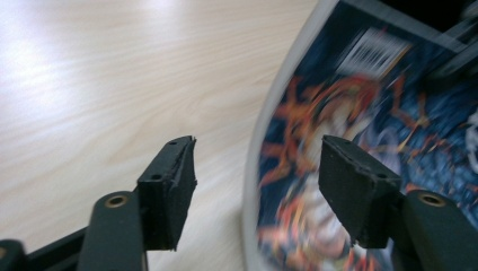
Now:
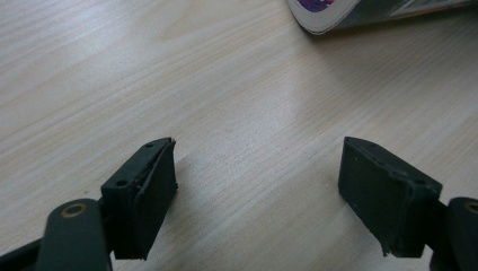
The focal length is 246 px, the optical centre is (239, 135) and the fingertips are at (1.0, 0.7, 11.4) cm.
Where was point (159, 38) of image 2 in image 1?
[105, 164]
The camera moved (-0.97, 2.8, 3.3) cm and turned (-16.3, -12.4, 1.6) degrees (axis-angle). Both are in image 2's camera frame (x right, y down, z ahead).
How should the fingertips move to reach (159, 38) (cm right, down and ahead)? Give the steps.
Same point in image 1: (105, 164)
Lens distortion: small
With the camera's turn undone = (105, 164) rotated by (16.3, 12.4, -1.6) degrees = (167, 97)
Shift in y = 97 − 38 = 59 px
Pixels from centre = 97 − 135 = -38 px
Depth = (focal length × move down − pixels from centre × move ahead) ÷ shift = (246 × 2.8 − (-38) × 3.3) ÷ 59 = (688.8 − (-125.4)) ÷ 59 = 814.2 ÷ 59 = 13.8 cm
Right of the camera = (x − centre x) × depth ÷ focal length = (159 − 239) × 13.8 ÷ 246 = -4.5 cm
Down from the camera = (y − centre y) × depth ÷ focal length = (38 − 135) × 13.8 ÷ 246 = -5.4 cm
Offset = (right, down, depth) − fingertips = (-4.5, -5.4, 13.8) − (1.0, 0.7, 11.4) = (-5.5, -6.1, 2.4) cm
Between the fingers? no
